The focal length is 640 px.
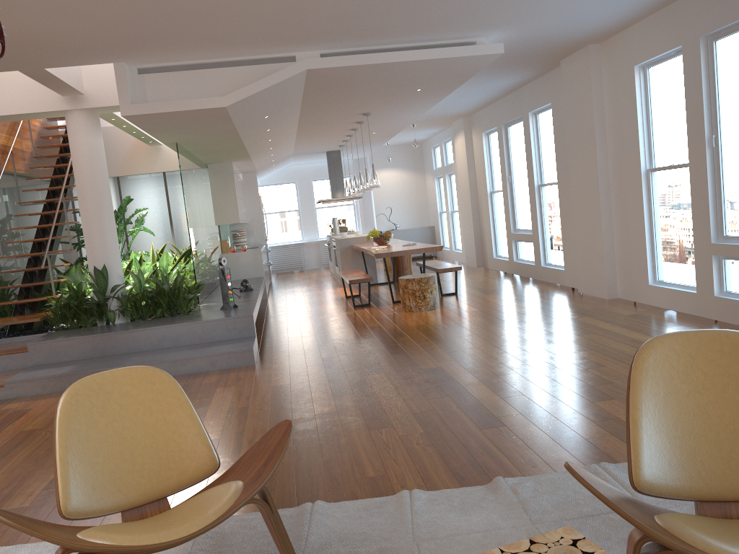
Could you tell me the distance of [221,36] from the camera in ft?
16.3

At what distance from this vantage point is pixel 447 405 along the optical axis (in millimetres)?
3944

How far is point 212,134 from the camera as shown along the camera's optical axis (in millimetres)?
7071

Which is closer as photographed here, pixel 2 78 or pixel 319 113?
pixel 2 78

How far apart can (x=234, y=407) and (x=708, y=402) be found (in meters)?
3.19

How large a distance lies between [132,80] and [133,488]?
4.25m

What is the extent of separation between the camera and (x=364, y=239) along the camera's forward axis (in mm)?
10887

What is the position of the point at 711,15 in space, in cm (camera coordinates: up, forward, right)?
(205, 501, 268)

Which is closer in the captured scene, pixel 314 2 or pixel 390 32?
pixel 314 2

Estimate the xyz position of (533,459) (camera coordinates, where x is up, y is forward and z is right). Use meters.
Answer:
(-0.85, 3.00, 0.77)

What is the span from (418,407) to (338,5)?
285cm

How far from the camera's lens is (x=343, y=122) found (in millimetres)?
9067

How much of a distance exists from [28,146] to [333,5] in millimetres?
6410

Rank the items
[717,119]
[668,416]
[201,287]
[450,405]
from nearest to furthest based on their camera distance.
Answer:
[668,416] < [450,405] < [717,119] < [201,287]

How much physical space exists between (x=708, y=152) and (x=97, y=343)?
567 cm

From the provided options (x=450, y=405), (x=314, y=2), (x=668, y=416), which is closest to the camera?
(x=668, y=416)

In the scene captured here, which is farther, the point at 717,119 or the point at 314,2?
the point at 717,119

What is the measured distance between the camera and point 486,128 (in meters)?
10.5

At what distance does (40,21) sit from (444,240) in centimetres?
1108

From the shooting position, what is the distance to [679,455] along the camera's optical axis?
1.91 metres

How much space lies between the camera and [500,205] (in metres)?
10.6

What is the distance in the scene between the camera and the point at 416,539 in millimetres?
2365

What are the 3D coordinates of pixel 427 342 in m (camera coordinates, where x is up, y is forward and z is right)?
(-0.59, 5.81, 0.53)
